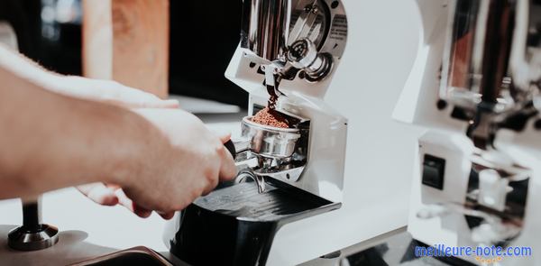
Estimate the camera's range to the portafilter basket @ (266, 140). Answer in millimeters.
roughly 857 mm
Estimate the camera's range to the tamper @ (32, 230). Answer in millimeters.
roughly 896 mm
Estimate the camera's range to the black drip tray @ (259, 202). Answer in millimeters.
roughly 883 mm
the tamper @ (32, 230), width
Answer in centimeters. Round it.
roughly 6 cm
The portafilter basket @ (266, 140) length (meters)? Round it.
roughly 0.07 m
